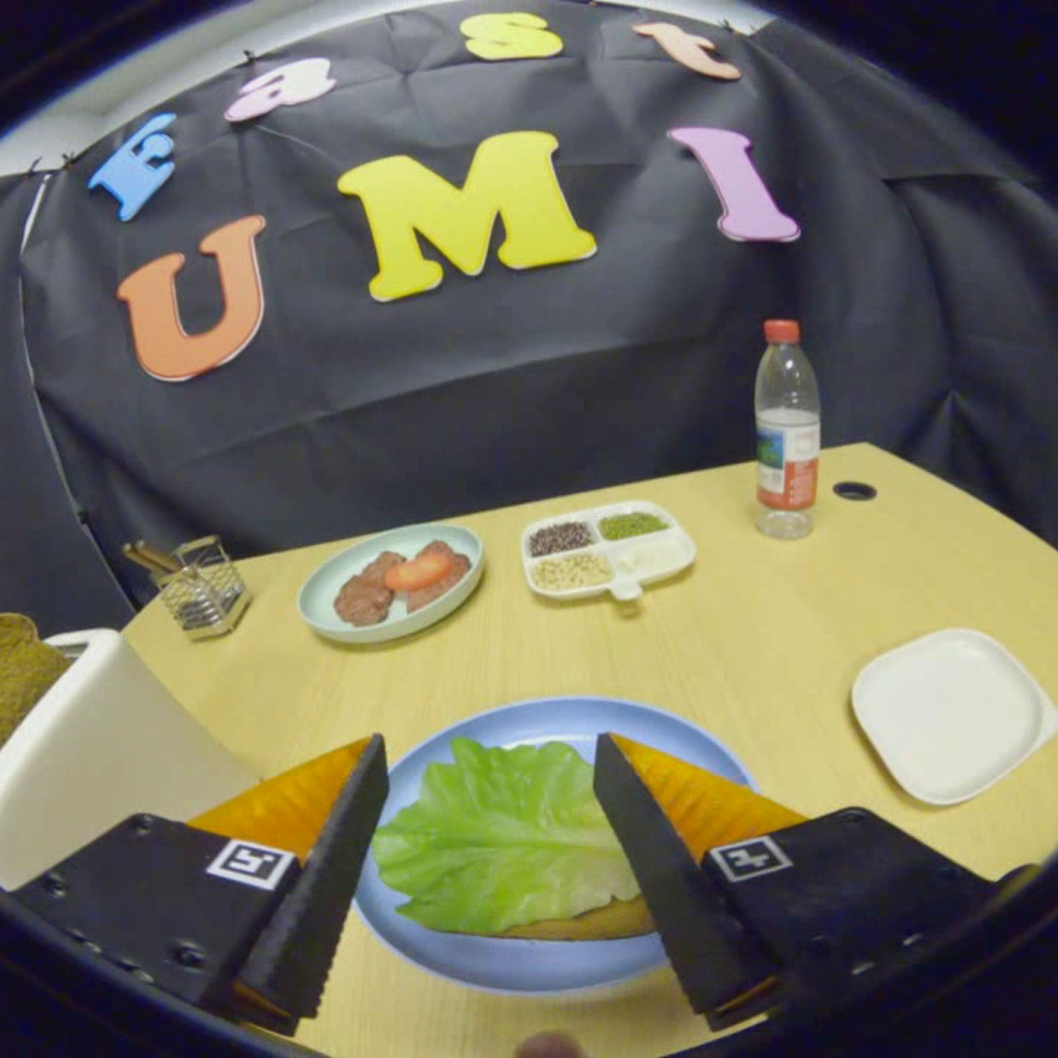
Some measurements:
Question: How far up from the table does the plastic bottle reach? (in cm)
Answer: 22.9 centimeters

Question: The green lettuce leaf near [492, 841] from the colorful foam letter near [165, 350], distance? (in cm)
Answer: 94.2 centimeters

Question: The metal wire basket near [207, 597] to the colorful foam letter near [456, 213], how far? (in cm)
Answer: 72.0 centimeters

